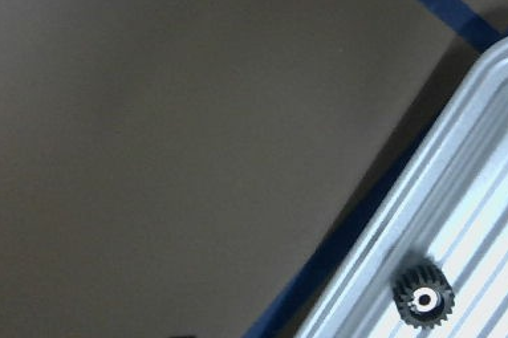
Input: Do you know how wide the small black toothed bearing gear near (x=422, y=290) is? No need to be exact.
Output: Just about 20 millimeters.
